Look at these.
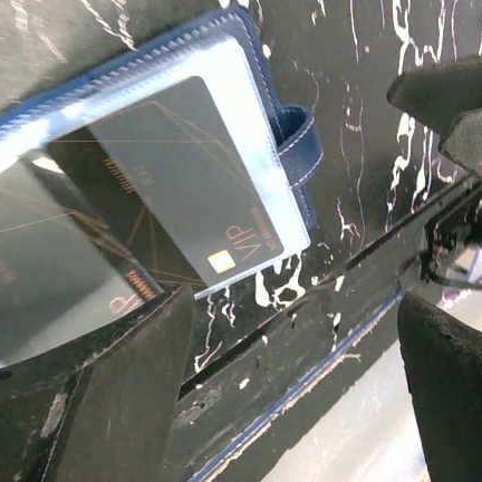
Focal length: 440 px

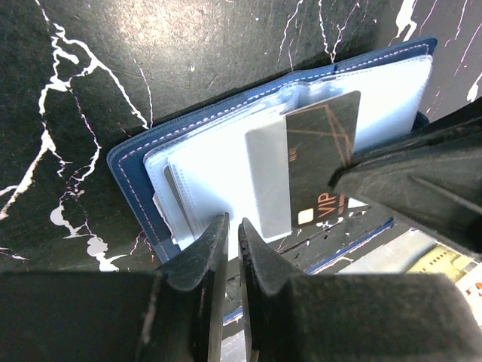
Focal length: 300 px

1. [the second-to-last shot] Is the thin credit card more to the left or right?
left
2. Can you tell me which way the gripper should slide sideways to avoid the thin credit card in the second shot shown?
left
